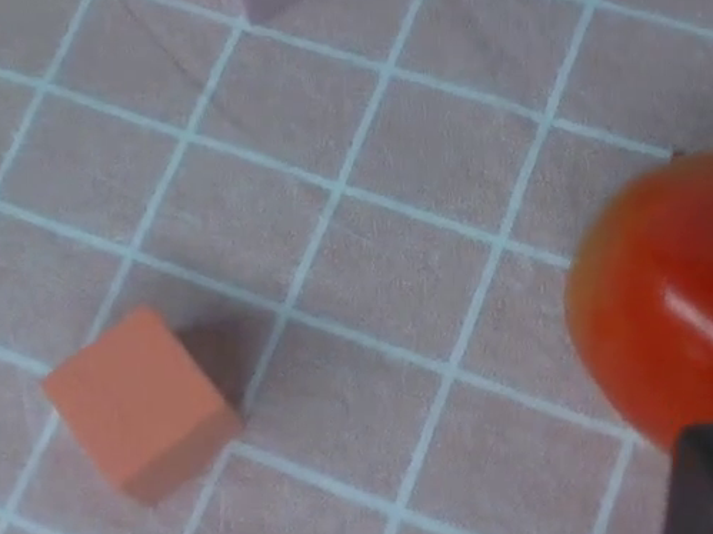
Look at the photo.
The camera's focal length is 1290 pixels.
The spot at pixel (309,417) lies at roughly 35.7cm from the camera.
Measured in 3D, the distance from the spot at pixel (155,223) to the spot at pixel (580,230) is 12.1cm.
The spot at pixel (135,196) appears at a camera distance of 37.9cm.
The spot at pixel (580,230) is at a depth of 36.8cm.
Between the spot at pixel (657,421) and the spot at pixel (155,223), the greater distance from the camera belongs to the spot at pixel (155,223).
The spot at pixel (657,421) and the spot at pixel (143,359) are 12.4cm apart.
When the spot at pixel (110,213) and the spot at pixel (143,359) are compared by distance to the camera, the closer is the spot at pixel (143,359).
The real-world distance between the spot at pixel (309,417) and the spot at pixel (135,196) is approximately 8.4cm.
